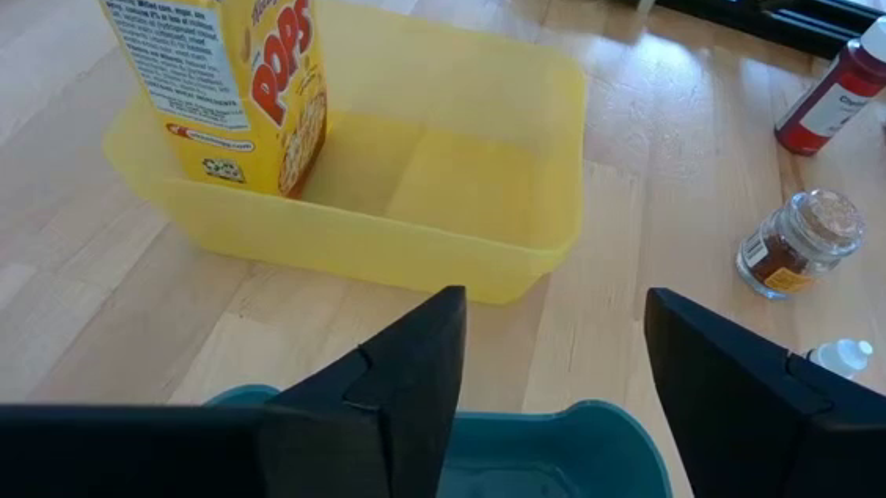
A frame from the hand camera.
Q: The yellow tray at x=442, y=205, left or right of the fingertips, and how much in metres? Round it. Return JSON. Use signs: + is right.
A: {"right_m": -0.05}
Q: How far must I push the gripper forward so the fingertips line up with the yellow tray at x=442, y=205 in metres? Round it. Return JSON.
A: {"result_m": 0.17}
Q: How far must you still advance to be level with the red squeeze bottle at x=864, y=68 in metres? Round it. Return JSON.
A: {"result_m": 0.22}
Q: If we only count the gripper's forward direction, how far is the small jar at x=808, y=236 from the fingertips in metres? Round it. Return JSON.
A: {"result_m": 0.14}
